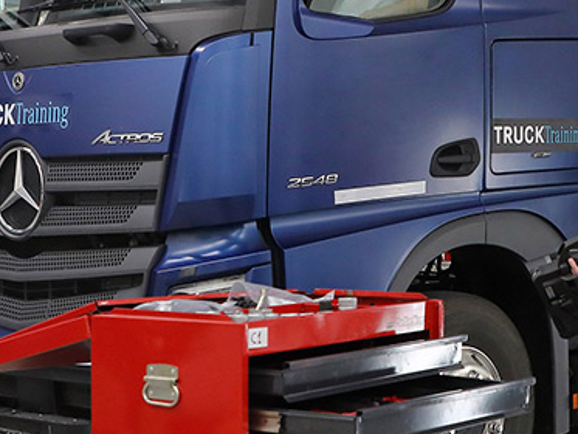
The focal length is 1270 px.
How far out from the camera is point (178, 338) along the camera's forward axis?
2.42 m

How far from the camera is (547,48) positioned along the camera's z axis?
530cm

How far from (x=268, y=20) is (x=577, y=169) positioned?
171 centimetres

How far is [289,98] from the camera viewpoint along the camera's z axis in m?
4.52

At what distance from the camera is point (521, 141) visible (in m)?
5.19

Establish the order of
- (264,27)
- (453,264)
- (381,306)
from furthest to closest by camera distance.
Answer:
(453,264) → (264,27) → (381,306)

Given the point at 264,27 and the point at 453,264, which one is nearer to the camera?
the point at 264,27

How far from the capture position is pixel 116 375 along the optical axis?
2537 millimetres

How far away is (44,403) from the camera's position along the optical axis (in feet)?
15.2

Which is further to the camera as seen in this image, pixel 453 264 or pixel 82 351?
pixel 453 264

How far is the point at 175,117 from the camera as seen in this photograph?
14.4 feet

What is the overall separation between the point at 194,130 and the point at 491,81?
1360 mm

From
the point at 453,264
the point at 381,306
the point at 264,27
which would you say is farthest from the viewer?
the point at 453,264

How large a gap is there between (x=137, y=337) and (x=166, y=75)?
2.04 metres

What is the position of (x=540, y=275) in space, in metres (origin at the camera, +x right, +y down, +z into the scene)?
(0.64, 0.15, 3.17)

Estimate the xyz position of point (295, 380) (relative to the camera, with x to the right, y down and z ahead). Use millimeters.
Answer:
(13, 305, 2389)

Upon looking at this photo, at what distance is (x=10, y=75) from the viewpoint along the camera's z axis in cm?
490

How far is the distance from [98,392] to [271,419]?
40 centimetres

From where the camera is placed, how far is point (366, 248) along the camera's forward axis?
4.72 meters

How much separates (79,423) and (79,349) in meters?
1.59

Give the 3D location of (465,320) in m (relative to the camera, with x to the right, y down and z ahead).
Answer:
(0.70, 0.41, 5.03)

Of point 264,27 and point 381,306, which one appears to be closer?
point 381,306

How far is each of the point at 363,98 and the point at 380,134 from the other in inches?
6.0
